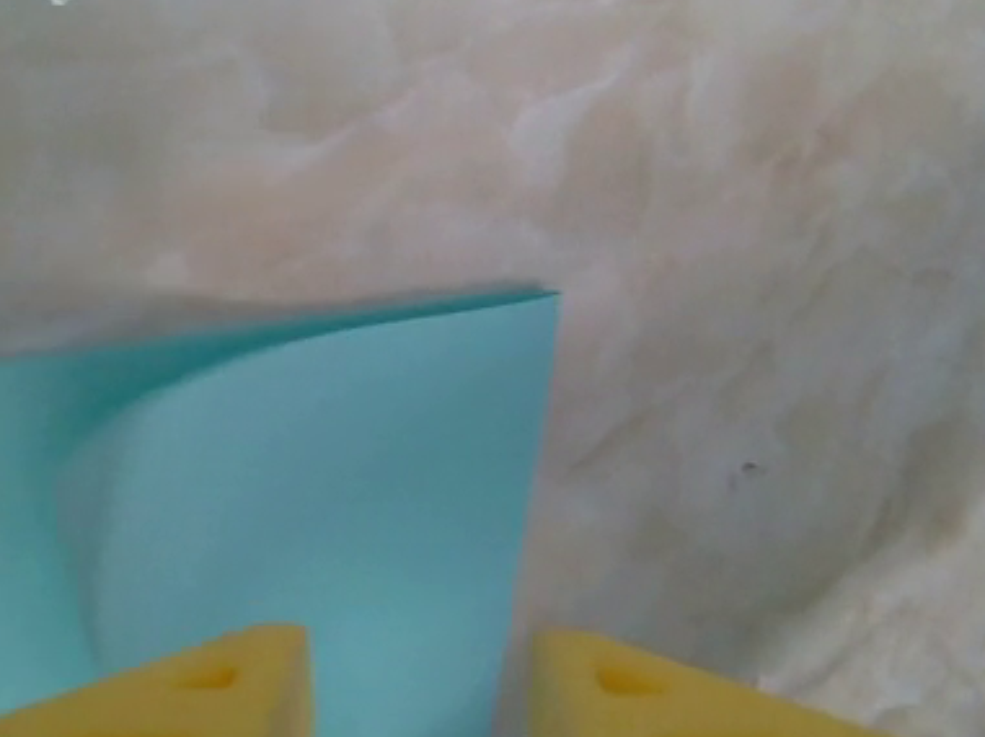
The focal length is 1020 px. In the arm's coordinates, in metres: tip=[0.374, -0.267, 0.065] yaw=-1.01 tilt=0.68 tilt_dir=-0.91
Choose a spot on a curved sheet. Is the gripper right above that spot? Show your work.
Curved sheet: at (303, 502)
Where the gripper would land: (174, 453)
Offset right in the picture ≈ 0.019 m
Offset up in the picture ≈ -0.015 m
Picture right, in the arm's axes = (cos(yaw), sin(yaw)) = (cos(-1.01), sin(-1.01)) = (0.532, -0.847)
Picture up, in the arm's axes = (-sin(yaw), cos(yaw)) = (0.847, 0.532)
Move = offset right × picture right + offset up × picture up = 0.019 × (0.532, -0.847) + (-0.015) × (0.847, 0.532) = (-0.003, -0.024) m
Target = tip + move = (0.374, -0.267) + (-0.003, -0.024) = (0.371, -0.291) m
Length of the move = √((-0.003)² + (-0.024)²) = 0.024 m
Lined up (within 0.02 m)? 0.024 ≥ 0.02, so no
